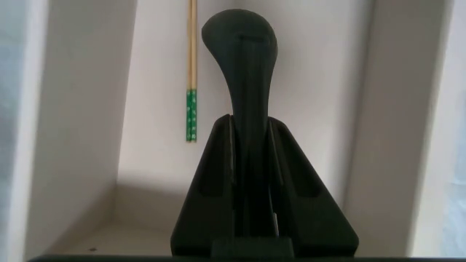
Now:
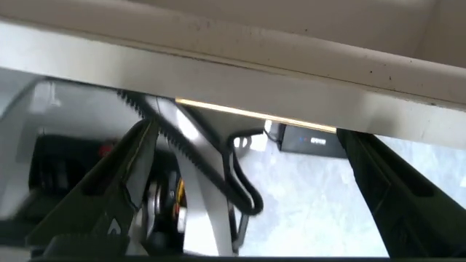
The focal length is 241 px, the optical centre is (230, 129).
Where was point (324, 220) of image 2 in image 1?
out of view
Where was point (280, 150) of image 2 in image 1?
out of view
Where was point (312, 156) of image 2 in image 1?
out of view
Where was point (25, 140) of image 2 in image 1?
out of view
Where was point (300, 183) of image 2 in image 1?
out of view
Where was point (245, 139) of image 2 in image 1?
out of view
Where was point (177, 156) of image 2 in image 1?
out of view
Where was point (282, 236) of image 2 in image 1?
out of view
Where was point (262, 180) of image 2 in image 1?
out of view
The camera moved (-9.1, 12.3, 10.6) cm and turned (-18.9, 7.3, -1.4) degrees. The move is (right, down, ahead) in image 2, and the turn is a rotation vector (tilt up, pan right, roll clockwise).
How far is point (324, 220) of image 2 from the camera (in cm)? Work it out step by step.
Match in image 1: out of view, so can't triangulate
Depth by eye ≈ 81.8 cm
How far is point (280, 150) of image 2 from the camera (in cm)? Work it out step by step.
Match in image 1: out of view, so can't triangulate
Depth by eye ≈ 71.1 cm
